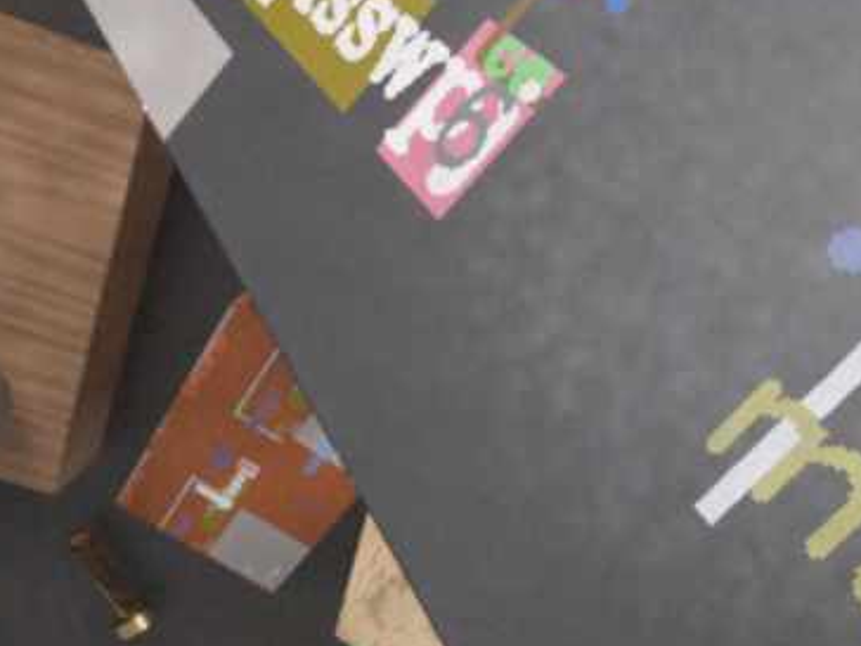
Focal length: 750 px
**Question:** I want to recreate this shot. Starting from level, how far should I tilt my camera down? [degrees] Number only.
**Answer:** 75

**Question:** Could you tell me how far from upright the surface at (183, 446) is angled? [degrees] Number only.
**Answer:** 69

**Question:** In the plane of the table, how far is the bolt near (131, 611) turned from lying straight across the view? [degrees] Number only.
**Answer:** 63

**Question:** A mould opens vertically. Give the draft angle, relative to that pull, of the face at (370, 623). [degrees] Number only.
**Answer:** 89

